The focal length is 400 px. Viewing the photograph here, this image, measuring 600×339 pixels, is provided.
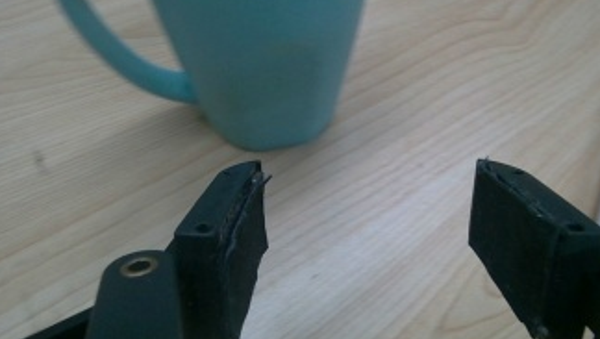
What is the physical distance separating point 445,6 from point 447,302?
0.660ft

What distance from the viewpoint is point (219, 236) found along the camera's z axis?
0.237 feet

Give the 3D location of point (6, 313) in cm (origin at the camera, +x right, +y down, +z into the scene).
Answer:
(-11.8, 5.8, 17.0)

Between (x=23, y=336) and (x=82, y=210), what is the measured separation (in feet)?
0.180

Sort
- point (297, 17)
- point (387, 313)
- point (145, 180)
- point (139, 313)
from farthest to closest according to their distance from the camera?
point (145, 180) → point (387, 313) → point (297, 17) → point (139, 313)

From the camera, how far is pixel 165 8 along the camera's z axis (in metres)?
0.138

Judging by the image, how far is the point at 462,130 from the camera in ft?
0.715

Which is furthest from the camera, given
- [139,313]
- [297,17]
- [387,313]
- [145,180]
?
[145,180]

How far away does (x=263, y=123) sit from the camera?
7.24 inches

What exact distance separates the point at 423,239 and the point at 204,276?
0.447 feet

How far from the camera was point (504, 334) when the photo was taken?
16.5cm

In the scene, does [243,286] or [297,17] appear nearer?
[243,286]

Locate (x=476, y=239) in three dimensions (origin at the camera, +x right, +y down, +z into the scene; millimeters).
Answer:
(45, 18, 99)

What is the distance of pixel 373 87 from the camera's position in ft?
0.764

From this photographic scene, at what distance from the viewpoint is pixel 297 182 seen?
20.1 cm

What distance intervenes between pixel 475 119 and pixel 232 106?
13.6 cm

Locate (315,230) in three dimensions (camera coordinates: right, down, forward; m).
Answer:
(0.008, 0.028, 0.188)

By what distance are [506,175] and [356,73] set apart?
0.162 meters

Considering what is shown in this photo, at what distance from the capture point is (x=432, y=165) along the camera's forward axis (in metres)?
0.206

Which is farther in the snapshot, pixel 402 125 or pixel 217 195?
pixel 402 125

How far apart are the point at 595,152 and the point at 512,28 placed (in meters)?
0.101

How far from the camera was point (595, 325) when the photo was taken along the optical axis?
6.7 centimetres
